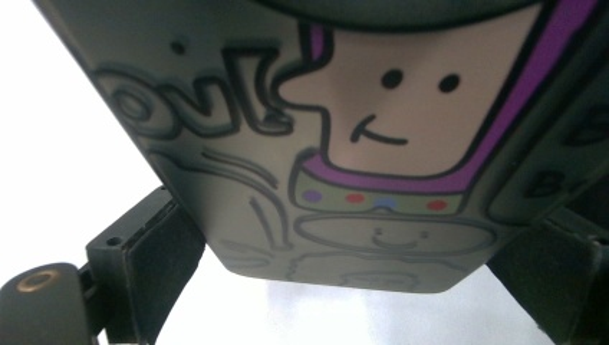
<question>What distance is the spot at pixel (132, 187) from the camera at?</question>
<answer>About 165 mm.</answer>
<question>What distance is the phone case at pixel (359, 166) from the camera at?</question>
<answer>About 55 mm.</answer>
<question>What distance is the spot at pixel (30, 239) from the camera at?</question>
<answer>About 166 mm.</answer>
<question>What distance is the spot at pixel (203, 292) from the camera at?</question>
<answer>About 154 mm.</answer>
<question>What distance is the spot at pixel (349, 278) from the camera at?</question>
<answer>About 97 mm.</answer>
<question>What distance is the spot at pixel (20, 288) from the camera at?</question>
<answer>About 58 mm.</answer>
